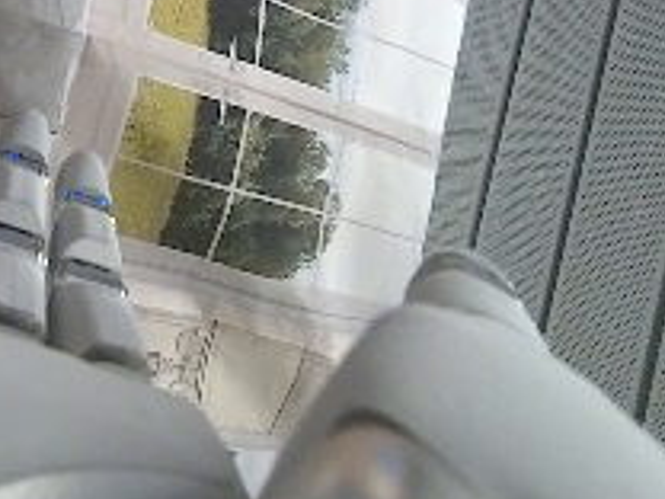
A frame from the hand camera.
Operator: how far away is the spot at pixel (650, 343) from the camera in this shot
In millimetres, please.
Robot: 1424 millimetres
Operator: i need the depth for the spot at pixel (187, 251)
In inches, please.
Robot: 28.8 inches
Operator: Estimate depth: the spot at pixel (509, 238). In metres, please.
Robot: 1.637 metres
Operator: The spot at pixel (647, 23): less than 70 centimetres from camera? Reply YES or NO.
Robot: NO
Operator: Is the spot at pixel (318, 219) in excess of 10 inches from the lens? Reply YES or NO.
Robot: YES
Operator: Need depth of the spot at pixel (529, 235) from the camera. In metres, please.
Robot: 1.615 metres
